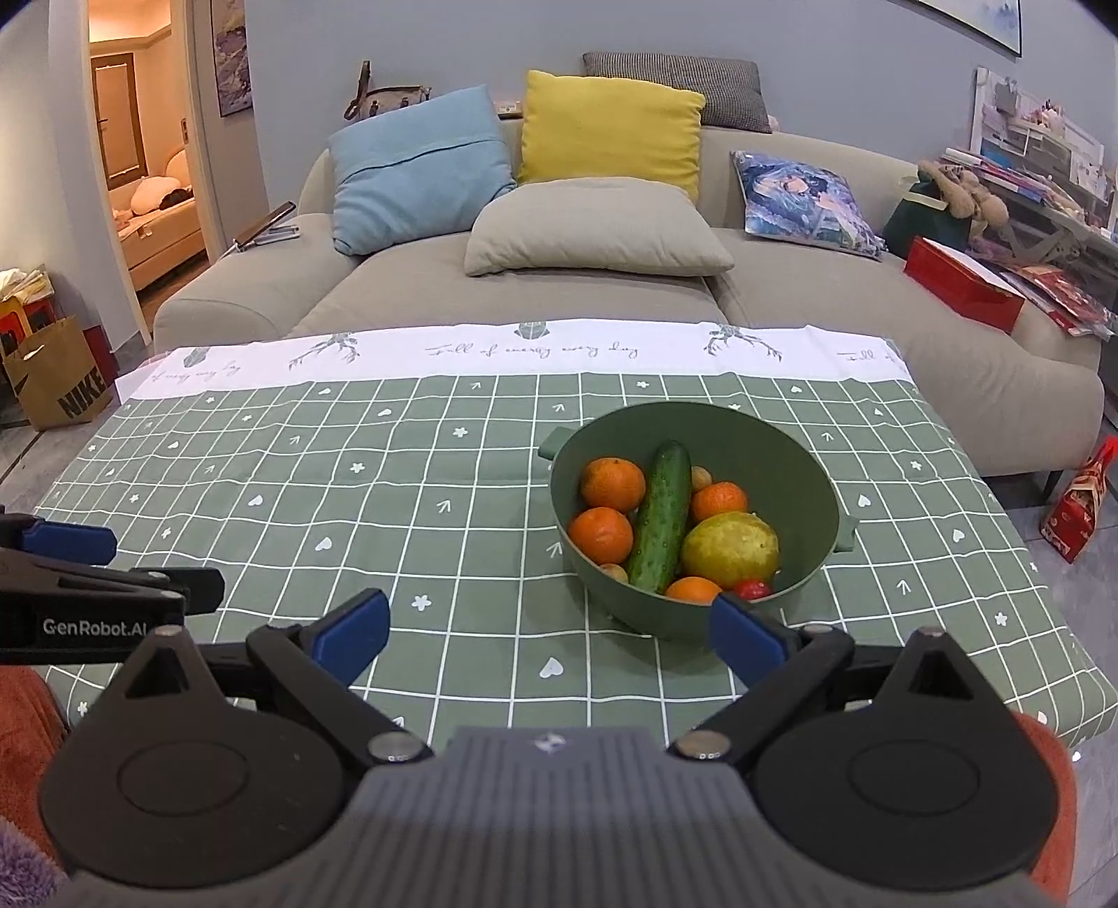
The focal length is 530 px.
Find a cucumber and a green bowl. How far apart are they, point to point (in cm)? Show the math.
Cucumber: pixel (661, 521), depth ≈ 36.1 cm
Green bowl: pixel (797, 489), depth ≈ 36.0 cm
Gap in the image plane ≈ 10.8 cm
Depth gap = 36.1 - 36.0 = 0.1 cm
Straight-line distance = √(gap in the image plane² + depth gap²) = √(10.8² + 0.1²) = 10.8 cm
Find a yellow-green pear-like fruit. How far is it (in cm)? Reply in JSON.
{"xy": [731, 549], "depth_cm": 32.1}
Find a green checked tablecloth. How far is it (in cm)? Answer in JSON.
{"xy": [350, 489], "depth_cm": 45.9}
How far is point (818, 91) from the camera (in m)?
1.116
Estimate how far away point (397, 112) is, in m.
1.059
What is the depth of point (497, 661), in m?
0.327
